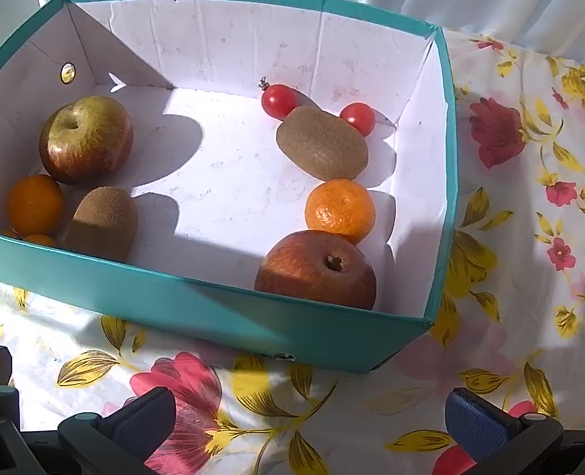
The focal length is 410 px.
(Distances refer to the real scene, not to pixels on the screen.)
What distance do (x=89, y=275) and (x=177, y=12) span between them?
0.207 m

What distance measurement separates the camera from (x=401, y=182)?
0.938 feet

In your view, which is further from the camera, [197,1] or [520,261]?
[520,261]

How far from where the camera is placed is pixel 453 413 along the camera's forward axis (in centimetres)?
11.3

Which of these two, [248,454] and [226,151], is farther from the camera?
[226,151]

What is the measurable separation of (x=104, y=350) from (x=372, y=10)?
275mm

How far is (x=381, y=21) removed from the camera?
0.244m

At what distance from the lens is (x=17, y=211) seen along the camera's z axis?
0.239 meters

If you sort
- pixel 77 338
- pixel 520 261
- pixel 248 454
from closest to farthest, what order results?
pixel 248 454, pixel 77 338, pixel 520 261

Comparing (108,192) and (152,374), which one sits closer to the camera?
(152,374)

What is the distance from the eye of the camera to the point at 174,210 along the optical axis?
0.919 feet

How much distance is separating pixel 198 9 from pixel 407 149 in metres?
0.182

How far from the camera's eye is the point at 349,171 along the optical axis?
0.274m

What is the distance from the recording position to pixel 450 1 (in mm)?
366

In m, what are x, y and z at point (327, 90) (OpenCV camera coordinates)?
(0.027, -0.117, 0.312)

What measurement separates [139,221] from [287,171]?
11.1cm

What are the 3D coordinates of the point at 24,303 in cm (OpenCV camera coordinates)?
(-18.8, 4.0, 24.3)

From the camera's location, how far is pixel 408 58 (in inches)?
10.39

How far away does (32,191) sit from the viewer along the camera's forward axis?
24.3 centimetres

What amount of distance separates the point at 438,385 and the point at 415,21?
23.4 cm

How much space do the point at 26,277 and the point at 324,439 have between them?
7.86 inches

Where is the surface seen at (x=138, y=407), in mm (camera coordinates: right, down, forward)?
(-42, 44, 99)

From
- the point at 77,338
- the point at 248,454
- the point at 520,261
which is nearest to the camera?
the point at 248,454
